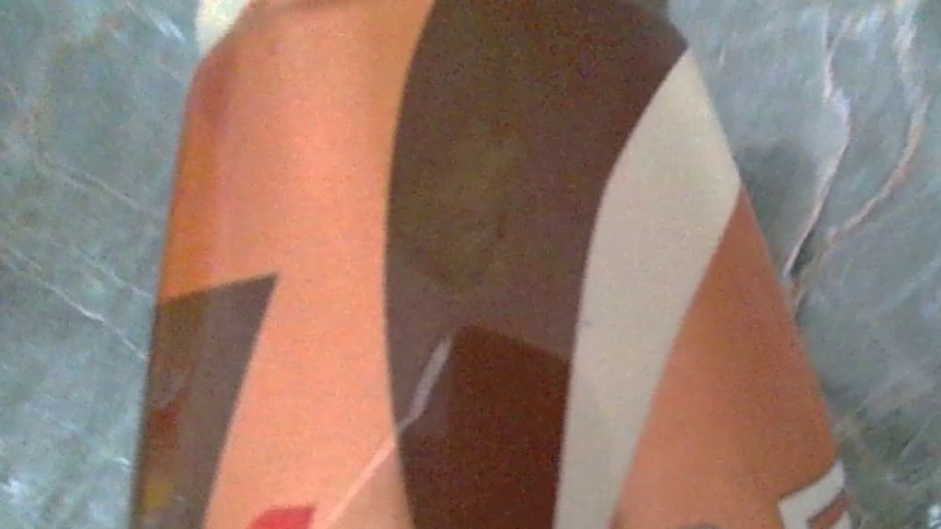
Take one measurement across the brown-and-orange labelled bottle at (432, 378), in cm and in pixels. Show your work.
Actual size ≈ 5.5 cm
Edge pixels: (149, 378), (813, 378)
Size in pixels = 813 − 149 = 664 px
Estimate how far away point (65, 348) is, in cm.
11.1
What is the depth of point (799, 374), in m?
0.063
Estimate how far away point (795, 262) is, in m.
0.090
